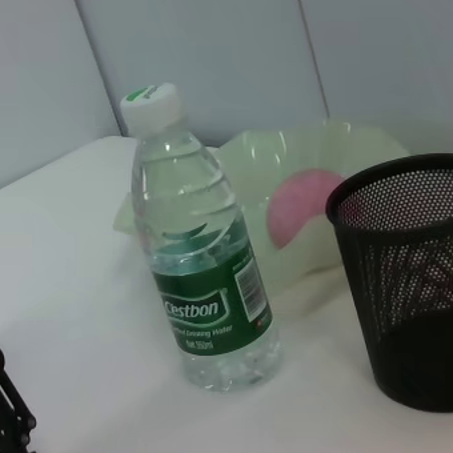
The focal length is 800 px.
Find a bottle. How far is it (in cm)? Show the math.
Position in the image: (203, 264)
Endpoints: (147, 89), (242, 387)
Apparent size = √((242 − 147)² + (387 − 89)²) = 313 px
Physical size ≈ 17.9 cm
Distance = focal length × physical size ÷ apparent size = 800 × 17.9 ÷ 313 = 45.8 cm
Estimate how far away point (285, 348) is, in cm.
48.8
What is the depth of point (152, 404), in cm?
47.8
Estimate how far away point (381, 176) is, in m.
0.43
